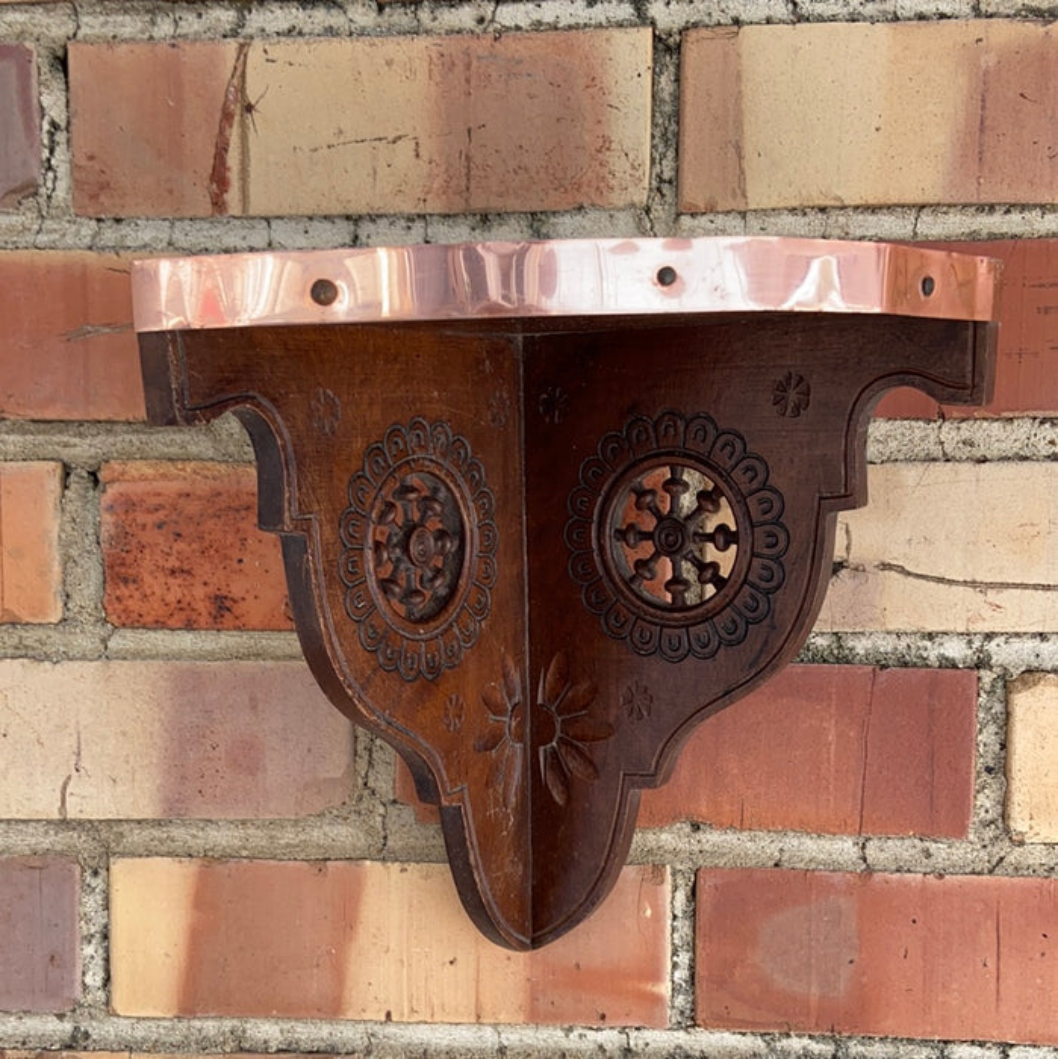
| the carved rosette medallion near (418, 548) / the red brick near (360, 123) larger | the red brick |
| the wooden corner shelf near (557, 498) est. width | 26 cm |
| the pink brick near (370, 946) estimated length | 22 cm |
